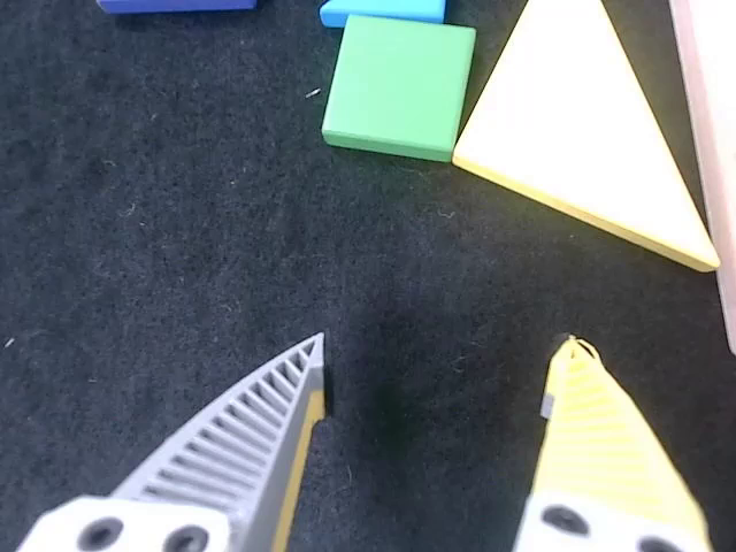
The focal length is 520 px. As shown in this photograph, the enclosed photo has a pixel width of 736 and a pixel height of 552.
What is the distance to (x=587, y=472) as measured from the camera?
0.291 ft

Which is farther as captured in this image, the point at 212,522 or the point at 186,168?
the point at 186,168

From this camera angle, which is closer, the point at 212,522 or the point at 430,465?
the point at 212,522

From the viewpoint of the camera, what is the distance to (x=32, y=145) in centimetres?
15.8

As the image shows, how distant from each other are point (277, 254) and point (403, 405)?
0.173 feet

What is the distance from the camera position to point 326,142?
14.7 centimetres

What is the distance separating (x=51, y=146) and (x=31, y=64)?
0.03 metres

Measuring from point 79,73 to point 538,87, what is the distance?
0.437ft

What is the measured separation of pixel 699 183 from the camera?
5.17 inches

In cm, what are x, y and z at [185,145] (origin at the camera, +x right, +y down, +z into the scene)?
(-4.9, -3.6, 15.2)

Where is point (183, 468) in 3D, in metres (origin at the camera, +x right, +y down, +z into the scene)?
(-0.028, 0.032, 0.086)

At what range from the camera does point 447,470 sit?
0.13 m

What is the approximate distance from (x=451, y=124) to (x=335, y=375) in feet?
0.23

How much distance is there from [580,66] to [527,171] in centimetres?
3.0

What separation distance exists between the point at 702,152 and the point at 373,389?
0.10 metres

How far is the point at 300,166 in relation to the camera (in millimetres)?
147

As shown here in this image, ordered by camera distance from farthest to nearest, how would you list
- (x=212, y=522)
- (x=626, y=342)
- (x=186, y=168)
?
1. (x=186, y=168)
2. (x=626, y=342)
3. (x=212, y=522)

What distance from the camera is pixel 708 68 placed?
0.425ft

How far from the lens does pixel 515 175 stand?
130 mm

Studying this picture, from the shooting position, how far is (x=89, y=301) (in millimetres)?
150

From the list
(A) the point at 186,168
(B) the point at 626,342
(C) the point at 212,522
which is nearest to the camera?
(C) the point at 212,522

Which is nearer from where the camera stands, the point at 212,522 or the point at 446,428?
the point at 212,522

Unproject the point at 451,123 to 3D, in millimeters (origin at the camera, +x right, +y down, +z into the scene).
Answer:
(24, -37, 133)
